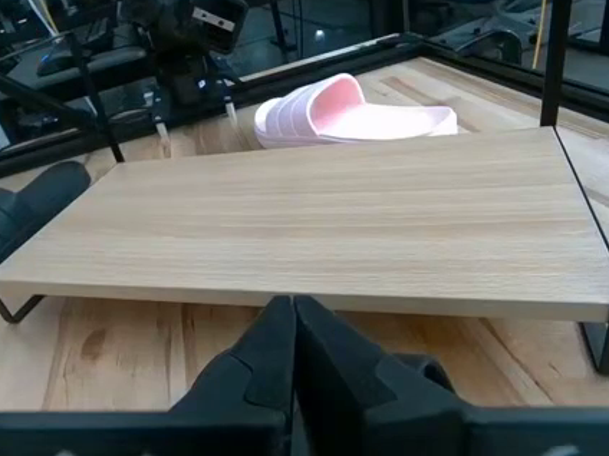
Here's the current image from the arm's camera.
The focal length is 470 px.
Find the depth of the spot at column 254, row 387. Approximately 0.062 m.
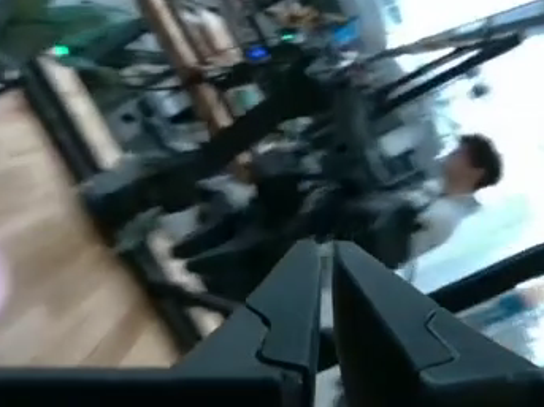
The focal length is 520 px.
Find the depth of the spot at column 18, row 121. Approximately 0.749 m.
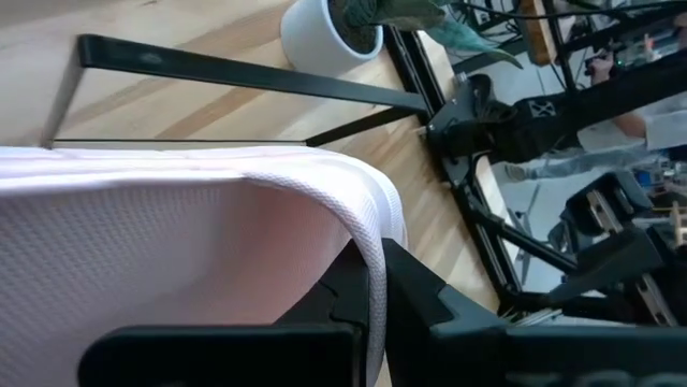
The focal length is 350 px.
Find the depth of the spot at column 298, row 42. Approximately 0.382 m.
